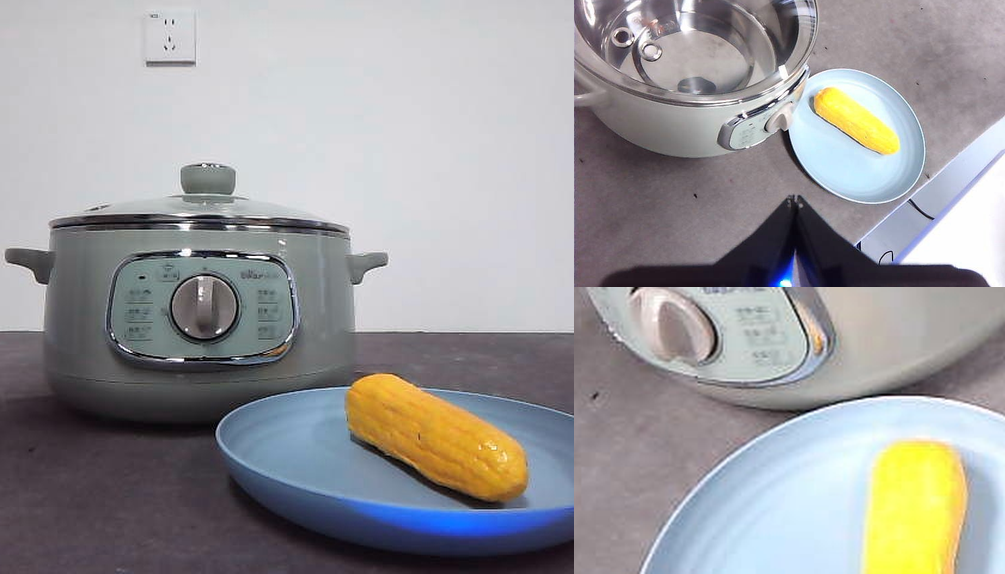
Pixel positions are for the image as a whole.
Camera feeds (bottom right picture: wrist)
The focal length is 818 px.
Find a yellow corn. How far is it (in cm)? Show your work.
Position in the image: (914, 549)
Endpoints: (864, 549), (956, 561)
Apparent size = sqrt((956 - 864)^2 + (561 - 549)^2) = 93 px
True size ≈ 3.7 cm
Distance = focal length * true size / apparent size = 818 * 3.7 / 93 = 32.5 cm
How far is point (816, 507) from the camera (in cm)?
37.4
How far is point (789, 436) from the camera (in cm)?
38.0
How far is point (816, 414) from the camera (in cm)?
37.9
